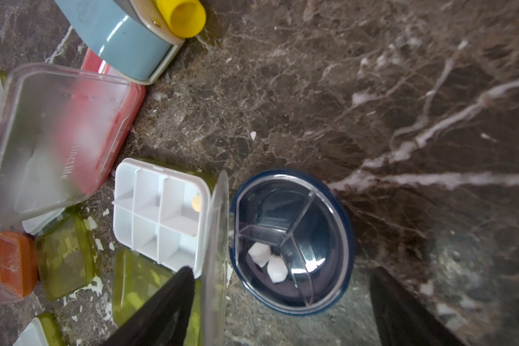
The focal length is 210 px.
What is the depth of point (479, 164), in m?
0.094
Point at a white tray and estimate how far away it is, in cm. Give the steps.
Pixel: (159, 225)
Edges: (148, 257), (173, 169)
Apparent size = sqrt((173 - 148)^2 + (257 - 169)^2) = 91 px
Physical size: about 6.8 cm
Depth = focal length * physical size / apparent size = 210 * 6.8 / 91 = 15.7 cm
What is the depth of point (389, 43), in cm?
10.5
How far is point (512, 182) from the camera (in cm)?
9.0
